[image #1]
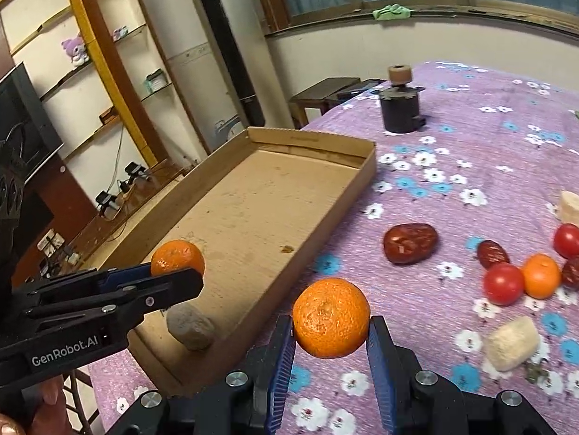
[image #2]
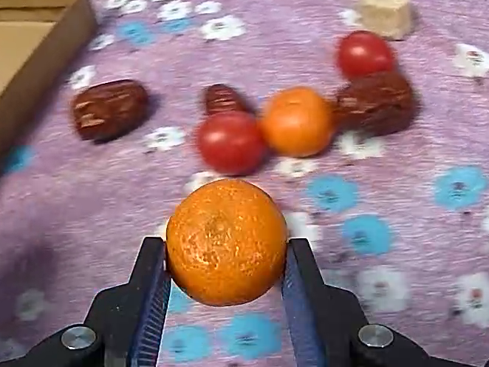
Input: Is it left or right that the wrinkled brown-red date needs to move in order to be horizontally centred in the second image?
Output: Right.
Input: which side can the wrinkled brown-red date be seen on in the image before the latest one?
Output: Right.
